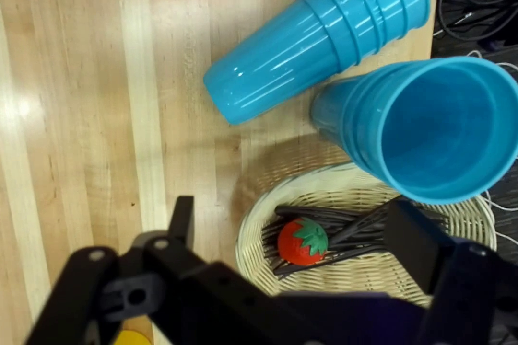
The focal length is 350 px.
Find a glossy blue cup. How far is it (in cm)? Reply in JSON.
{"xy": [424, 119], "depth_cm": 25.7}
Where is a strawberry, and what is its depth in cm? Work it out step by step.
Pixel: (302, 237)
Opposite edges: (280, 231), (325, 253)
Apparent size = √((325 - 280)² + (253 - 231)²) = 50 px
Actual size ≈ 4.5 cm
Depth = focal length · actual size / apparent size = 350 · 4.5 / 50 = 31.5 cm
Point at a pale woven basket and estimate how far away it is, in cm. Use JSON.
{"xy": [338, 186], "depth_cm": 35.2}
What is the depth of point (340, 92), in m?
0.27
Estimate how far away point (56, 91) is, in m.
0.33
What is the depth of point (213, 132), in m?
0.35
